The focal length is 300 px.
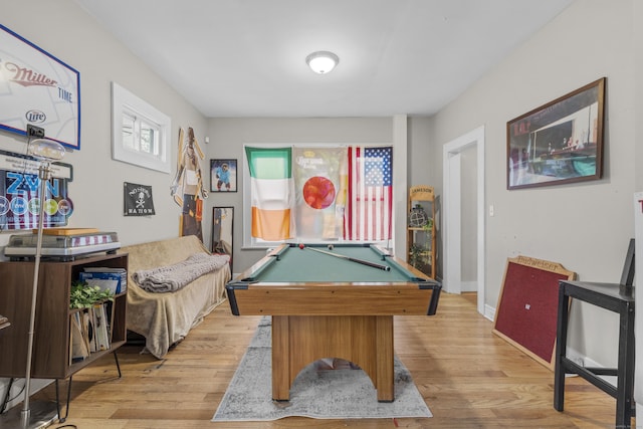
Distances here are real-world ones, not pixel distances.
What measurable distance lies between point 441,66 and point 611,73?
145 cm

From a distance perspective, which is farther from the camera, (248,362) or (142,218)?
(142,218)

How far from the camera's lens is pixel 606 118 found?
190 centimetres

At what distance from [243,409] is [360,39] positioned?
113 inches

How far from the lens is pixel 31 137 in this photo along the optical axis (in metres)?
1.85

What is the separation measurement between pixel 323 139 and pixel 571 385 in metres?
3.93

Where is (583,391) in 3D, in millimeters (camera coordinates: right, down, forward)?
(1653, 1117, 1868)

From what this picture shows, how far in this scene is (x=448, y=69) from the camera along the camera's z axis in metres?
3.10

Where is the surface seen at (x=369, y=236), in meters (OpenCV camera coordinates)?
(0.76, 0.35, 4.69)

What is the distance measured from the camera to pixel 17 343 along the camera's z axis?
1.64 metres

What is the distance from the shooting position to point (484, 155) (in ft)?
10.6

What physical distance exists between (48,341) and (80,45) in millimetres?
2081

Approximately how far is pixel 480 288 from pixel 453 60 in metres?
2.41

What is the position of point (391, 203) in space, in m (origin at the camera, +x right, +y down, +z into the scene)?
(1.11, -0.18, 4.69)

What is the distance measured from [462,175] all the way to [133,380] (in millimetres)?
4408

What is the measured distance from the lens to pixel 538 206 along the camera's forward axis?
8.13 ft

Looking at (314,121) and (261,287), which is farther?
(314,121)

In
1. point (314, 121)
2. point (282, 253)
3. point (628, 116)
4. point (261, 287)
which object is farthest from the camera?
point (314, 121)

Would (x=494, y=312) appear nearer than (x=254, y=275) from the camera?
No

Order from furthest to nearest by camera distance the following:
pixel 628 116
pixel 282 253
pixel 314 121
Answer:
pixel 314 121, pixel 282 253, pixel 628 116

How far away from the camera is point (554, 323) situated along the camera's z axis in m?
2.20

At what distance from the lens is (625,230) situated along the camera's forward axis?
5.87 ft

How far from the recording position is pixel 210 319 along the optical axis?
3.12 metres
